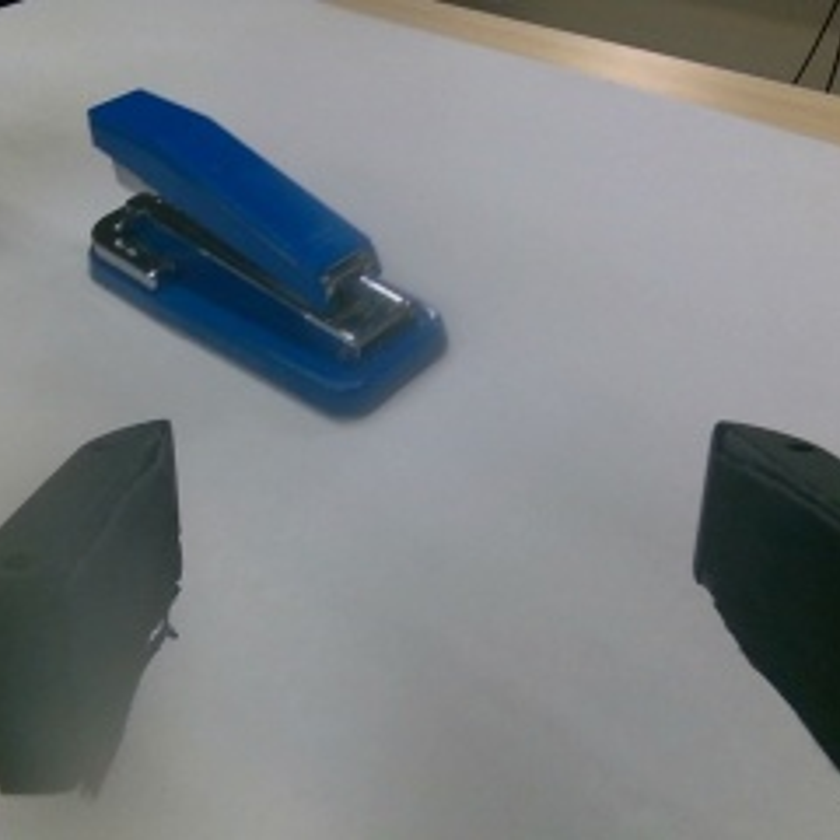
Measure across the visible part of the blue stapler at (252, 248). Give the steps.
Physical span ≈ 5.7 cm
Endpoints: (190, 334), (297, 187)
Apparent span = √((297 − 190)² + (334 − 187)²) = 182 px
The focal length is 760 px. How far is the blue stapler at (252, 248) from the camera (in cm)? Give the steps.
Distance from the camera = focal length × physical span ÷ apparent span = 760 × 5.7 ÷ 182 = 23.8 cm
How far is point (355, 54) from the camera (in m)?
0.41
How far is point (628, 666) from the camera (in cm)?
15.9
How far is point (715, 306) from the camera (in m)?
0.24
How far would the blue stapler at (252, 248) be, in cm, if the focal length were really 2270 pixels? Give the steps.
Distance from the camera = focal length × physical span ÷ apparent span = 2270 × 5.7 ÷ 182 = 71.1 cm
